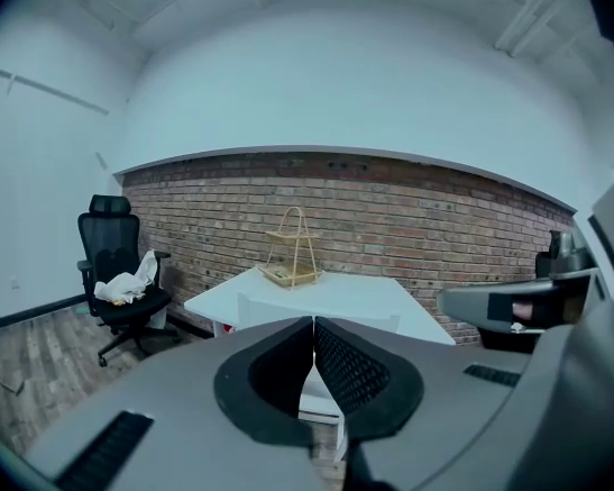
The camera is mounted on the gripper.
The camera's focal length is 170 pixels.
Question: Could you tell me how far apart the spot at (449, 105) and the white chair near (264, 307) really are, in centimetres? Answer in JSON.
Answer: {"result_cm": 129.0}

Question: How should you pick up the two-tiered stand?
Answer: Grip it gently by the arched handle at the top and lift it straight up, keeping it level.

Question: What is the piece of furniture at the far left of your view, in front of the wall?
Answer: A black office chair with a headrest

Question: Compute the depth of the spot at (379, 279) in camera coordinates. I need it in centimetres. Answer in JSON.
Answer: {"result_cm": 88.9}

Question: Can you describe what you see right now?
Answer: I see a room with a brick lower wall and white upper wall, a white table holding a two-tier stand with a tall handle, a black office chair with something white and crumpled on its seat, and gripper parts in the foreground.

